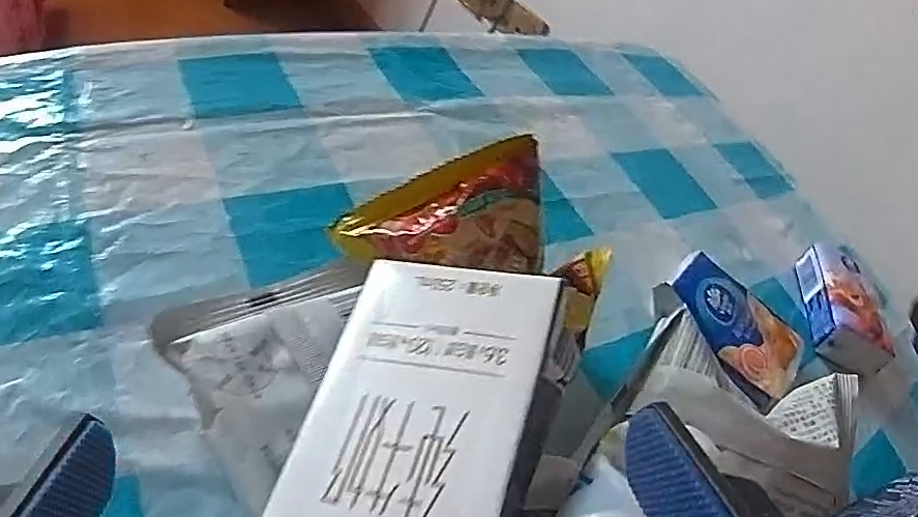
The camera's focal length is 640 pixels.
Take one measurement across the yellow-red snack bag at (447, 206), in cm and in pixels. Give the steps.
Real size ≈ 7.0 cm
Edge pixels: (349, 211), (540, 203)
Size in the image = √((540 − 349)² + (211 − 203)²) = 191 px
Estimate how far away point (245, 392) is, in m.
0.177
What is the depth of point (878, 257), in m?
0.532
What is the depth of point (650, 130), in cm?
38.9
